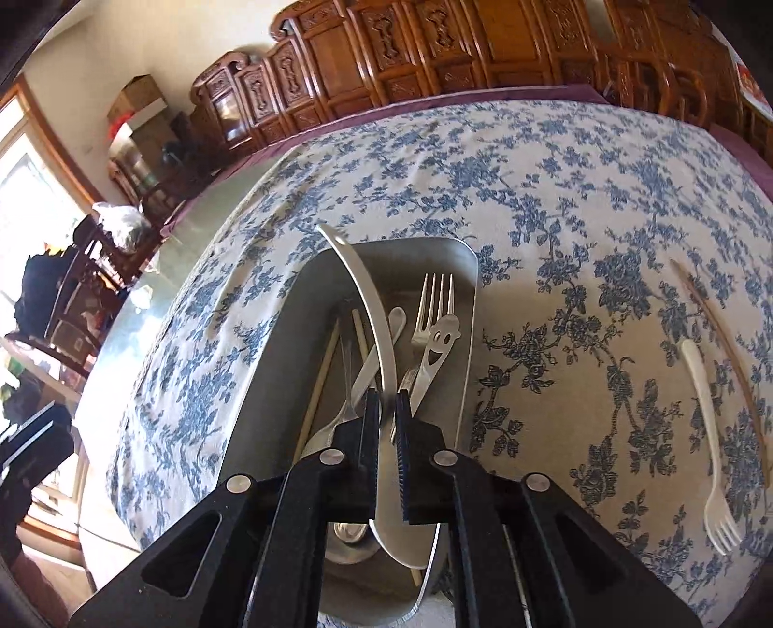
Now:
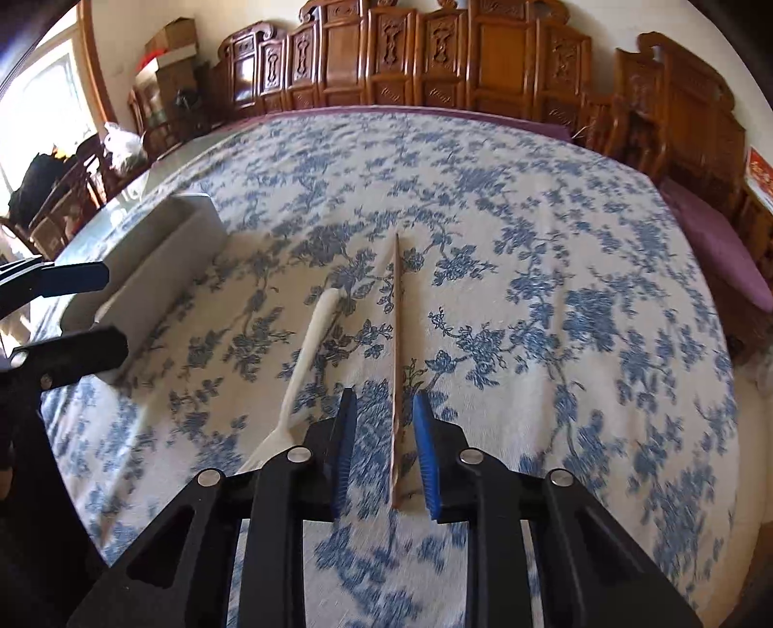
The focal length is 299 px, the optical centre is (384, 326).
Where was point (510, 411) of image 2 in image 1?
out of view
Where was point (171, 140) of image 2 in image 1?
[172, 200]
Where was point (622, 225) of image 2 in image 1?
[742, 201]
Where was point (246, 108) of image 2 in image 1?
[242, 145]
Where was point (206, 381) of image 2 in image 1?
[627, 506]
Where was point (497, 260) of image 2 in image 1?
[730, 270]
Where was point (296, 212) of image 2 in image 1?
[544, 244]
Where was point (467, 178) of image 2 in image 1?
[646, 178]
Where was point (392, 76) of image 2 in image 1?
[400, 70]
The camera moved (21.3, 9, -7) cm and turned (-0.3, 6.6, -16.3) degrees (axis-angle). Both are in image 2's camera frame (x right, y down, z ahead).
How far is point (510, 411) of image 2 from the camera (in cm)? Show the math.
In image 1: out of view, so can't triangulate
Estimated depth ≈ 15.4 cm
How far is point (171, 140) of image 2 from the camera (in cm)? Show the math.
In image 1: (172, 200)
Lens distortion: too large to triangulate
Estimated depth ≈ 119.7 cm
